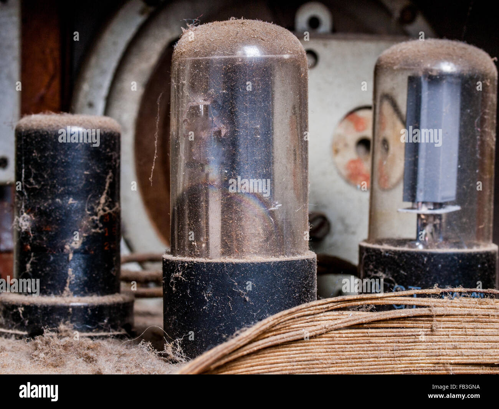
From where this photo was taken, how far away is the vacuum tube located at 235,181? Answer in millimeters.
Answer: ~191 mm.
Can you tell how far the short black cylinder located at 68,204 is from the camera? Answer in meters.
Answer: ~0.212 m.
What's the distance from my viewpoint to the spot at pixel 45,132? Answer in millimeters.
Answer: ~212 mm.
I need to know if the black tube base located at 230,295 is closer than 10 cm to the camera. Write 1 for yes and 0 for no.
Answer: 0
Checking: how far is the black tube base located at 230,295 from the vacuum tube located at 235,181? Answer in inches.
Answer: ~0.9 in.
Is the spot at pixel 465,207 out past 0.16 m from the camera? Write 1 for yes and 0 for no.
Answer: 1
